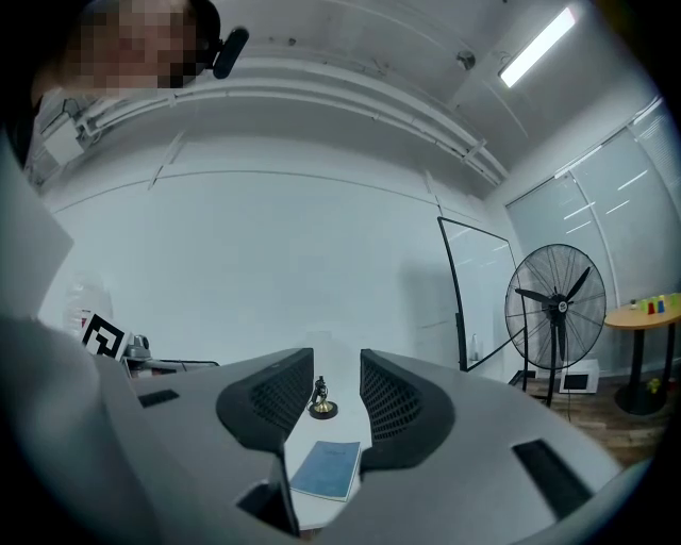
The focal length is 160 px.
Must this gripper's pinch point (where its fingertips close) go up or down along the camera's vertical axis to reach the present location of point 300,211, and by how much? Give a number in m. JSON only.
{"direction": "up", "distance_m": 0.439}

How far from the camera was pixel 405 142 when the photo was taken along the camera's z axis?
1.83m

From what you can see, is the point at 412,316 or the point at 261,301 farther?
the point at 412,316

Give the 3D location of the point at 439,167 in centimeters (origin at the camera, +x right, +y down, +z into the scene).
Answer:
(145.9, -149.2, 188.6)

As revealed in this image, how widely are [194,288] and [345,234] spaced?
945mm

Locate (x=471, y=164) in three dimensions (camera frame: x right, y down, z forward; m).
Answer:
(1.717, -1.375, 1.514)

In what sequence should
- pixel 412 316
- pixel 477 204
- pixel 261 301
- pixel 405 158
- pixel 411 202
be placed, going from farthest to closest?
pixel 477 204 > pixel 405 158 > pixel 411 202 > pixel 412 316 > pixel 261 301

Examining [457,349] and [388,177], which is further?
[388,177]

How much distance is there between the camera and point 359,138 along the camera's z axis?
1.54 m

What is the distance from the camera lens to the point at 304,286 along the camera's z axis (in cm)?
86.6

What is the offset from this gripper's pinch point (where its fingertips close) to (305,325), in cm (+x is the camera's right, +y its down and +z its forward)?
(-16.7, 23.2, 69.9)

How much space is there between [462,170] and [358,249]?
9.369ft

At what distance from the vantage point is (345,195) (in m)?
1.16

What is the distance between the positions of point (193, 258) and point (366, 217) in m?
1.15

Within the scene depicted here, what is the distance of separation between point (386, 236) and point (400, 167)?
107.4 centimetres

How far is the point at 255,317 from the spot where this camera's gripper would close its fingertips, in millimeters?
782

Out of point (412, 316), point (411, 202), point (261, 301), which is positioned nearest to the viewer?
point (261, 301)

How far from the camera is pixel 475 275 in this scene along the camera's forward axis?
876 mm

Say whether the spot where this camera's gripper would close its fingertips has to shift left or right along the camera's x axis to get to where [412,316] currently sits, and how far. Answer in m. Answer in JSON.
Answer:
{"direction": "right", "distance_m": 0.496}

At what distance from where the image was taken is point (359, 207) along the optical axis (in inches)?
45.46

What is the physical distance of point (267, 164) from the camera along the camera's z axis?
41.35 inches

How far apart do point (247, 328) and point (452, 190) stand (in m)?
2.63

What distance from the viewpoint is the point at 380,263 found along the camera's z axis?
1.05 meters

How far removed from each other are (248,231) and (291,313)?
21.20 inches

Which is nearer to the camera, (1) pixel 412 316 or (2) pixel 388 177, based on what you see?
(1) pixel 412 316

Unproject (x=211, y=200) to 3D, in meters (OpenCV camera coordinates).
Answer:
(-0.841, -0.458, 0.847)

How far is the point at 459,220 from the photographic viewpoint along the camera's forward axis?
5.093 feet
